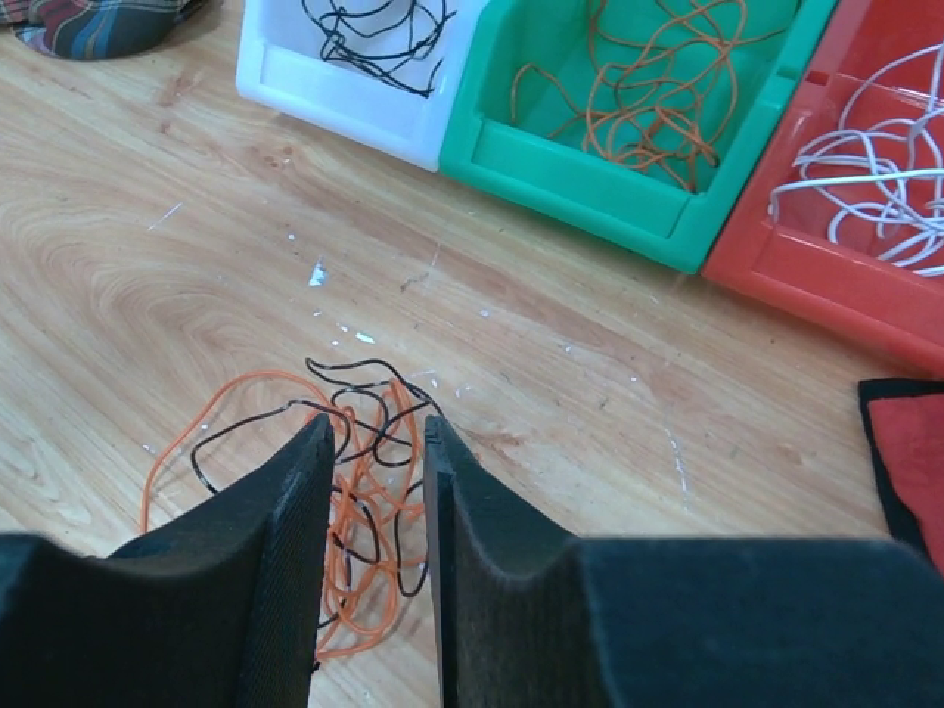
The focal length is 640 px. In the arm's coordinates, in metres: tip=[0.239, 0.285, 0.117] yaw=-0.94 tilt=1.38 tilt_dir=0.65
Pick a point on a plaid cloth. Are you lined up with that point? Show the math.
Plaid cloth: at (70, 28)
Where the gripper would land if it went straight down: (416, 538)
Error right in the image ≈ -0.210 m
Error up in the image ≈ 0.307 m
Image right, in the arm's axes = (cos(yaw), sin(yaw)) = (cos(-0.94), sin(-0.94)) = (0.590, -0.808)
Image up, in the arm's axes = (-sin(yaw), cos(yaw)) = (0.808, 0.590)
Move = error right × image right + error up × image up = -0.210 × (0.590, -0.808) + 0.307 × (0.808, 0.590) = (0.124, 0.351) m
Target = tip + move = (0.239, 0.285) + (0.124, 0.351) = (0.363, 0.636) m
Distance to move = √(0.124² + 0.351²) = 0.372 m
Lined up (within 0.02 m)? 0.372 ≥ 0.02, so no
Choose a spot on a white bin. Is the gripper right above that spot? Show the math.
White bin: at (322, 92)
Where the gripper would land if it went straight down: (416, 538)
Error right in the image ≈ -0.040 m
Error up in the image ≈ 0.200 m
Image right, in the arm's axes = (cos(yaw), sin(yaw)) = (cos(-0.94), sin(-0.94)) = (0.590, -0.808)
Image up, in the arm's axes = (-sin(yaw), cos(yaw)) = (0.808, 0.590)
Move = error right × image right + error up × image up = -0.040 × (0.590, -0.808) + 0.200 × (0.808, 0.590) = (0.138, 0.150) m
Target = tip + move = (0.239, 0.285) + (0.138, 0.150) = (0.377, 0.435) m
Distance to move = √(0.138² + 0.150²) = 0.204 m
Lined up (within 0.02 m)? 0.204 ≥ 0.02, so no
